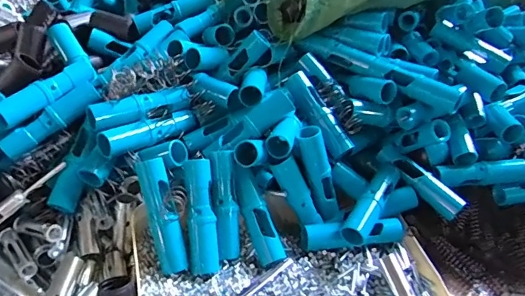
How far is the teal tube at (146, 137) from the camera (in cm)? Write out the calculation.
Endpoints: (98, 147), (195, 117)
Physical size ≈ 11.8 cm
Size in pixels = √((195 - 98)² + (147 - 117)²) = 102 px
Focal length ≈ 440 px
Depth = focal length × physical size / size in pixels = 440 × 11.8 / 102 = 50.9 cm
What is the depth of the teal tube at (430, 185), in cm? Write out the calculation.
Endpoints: (394, 160), (458, 213)
Physical size ≈ 10.5 cm
Size in pixels = √((458 - 394)² + (213 - 160)²) = 83 px
Depth = focal length × physical size / size in pixels = 440 × 10.5 / 83 = 55.7 cm
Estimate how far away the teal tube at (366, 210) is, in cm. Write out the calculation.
Endpoints: (395, 167), (348, 243)
Physical size ≈ 10.5 cm
Size in pixels = √((395 - 348)² + (243 - 167)²) = 89 px
Depth = focal length × physical size / size in pixels = 440 × 10.5 / 89 = 51.9 cm
